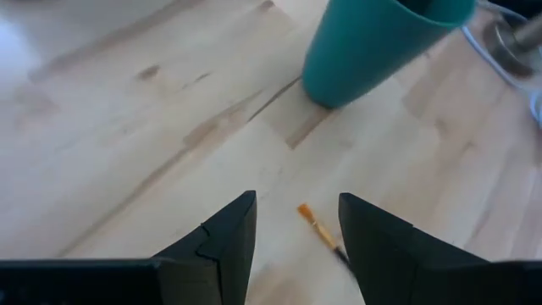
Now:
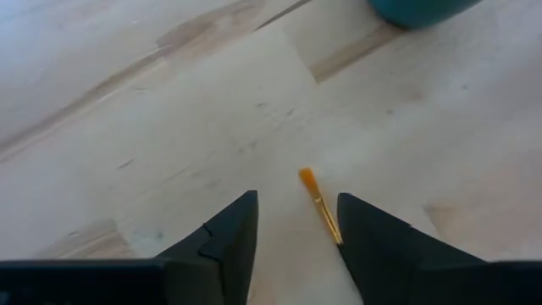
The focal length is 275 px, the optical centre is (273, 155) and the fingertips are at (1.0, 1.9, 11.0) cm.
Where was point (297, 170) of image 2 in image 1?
[296, 207]
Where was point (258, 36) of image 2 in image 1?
[248, 127]
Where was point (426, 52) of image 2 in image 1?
[347, 120]
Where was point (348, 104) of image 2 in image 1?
[313, 159]
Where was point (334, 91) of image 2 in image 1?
[303, 153]
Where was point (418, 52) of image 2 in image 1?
[342, 120]
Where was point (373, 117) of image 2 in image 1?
[330, 164]
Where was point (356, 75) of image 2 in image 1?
[313, 141]
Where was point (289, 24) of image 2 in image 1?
[265, 117]
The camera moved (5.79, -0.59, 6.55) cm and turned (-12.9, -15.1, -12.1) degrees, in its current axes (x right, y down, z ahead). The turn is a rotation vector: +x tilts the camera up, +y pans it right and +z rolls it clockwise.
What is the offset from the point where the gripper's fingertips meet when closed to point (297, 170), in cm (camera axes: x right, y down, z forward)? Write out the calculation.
Match in image 1: (296, 207)
Lens distortion: small
With the camera's turn undone = (296, 207) rotated by (12.9, 15.1, 12.1) degrees = (365, 157)
Shift in x = 365 - 297 = 68 px
Pixels from centre = 365 - 273 = 92 px
Depth = (focal length · move right - pixels from centre · move ahead) / shift = (275 · 5.79 - 92 · 6.55) / 68 = (1592.25 - 602.6) / 68 = 989.65 / 68 = 14.6 cm
Right of the camera = (x - centre x) · depth / focal length = (297 - 273) · 14.6 / 275 = 1.3 cm
Down from the camera = (y - centre y) · depth / focal length = (170 - 155) · 14.6 / 275 = 0.8 cm
From the fingertips = (right, down, depth) - fingertips = (1.3, 0.8, 14.6) - (1.0, 1.9, 11.0) = (0.3, -1.1, 3.6) cm
Is that point where the fingertips would close? no
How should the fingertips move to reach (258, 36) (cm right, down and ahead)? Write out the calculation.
Match in image 1: (248, 127)
Lens distortion: small
With the camera's turn undone = (248, 127) rotated by (12.9, 15.1, 12.1) degrees = (335, 64)
Shift in x = 335 - 258 = 77 px
Pixels from centre = 335 - 273 = 62 px
Depth = (focal length · move right - pixels from centre · move ahead) / shift = (275 · 5.79 - 62 · 6.55) / 77 = (1592.25 - 406.1) / 77 = 1186.15 / 77 = 15.4 cm
Right of the camera = (x - centre x) · depth / focal length = (258 - 273) · 15.4 / 275 = -0.8 cm
Down from the camera = (y - centre y) · depth / focal length = (36 - 155) · 15.4 / 275 = -6.7 cm
From the fingertips = (right, down, depth) - fingertips = (-0.8, -6.7, 15.4) - (1.0, 1.9, 11.0) = (-1.8, -8.6, 4.4) cm
Is that point where the fingertips would close? no
